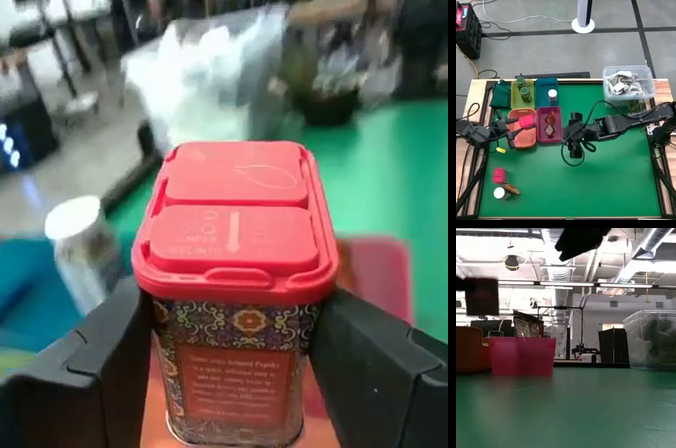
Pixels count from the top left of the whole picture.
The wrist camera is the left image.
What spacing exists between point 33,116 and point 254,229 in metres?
3.617

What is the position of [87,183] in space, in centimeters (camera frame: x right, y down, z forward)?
(-96.1, -28.4, 276.5)

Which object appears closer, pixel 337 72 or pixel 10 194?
pixel 337 72

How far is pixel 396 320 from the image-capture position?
8.0 centimetres

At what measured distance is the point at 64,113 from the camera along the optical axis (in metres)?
3.711

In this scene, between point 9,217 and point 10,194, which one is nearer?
point 9,217

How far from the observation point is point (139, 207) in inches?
21.57

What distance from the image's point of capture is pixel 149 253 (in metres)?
0.093

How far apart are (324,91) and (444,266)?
0.336 metres

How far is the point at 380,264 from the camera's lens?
0.292 m

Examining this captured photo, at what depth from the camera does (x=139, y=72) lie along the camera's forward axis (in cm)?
53.1

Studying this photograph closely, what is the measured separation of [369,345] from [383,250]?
0.753 ft

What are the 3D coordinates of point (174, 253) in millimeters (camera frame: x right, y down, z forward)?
(-11, 6, 87)

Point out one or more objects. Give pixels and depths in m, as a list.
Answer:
- red-lidded spice tin [234, 287]: 0.085 m

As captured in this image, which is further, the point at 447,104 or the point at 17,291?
the point at 447,104

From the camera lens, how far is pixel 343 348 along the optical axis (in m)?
0.082

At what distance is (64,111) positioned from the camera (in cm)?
370.9

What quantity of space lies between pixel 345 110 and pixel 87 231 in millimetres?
466
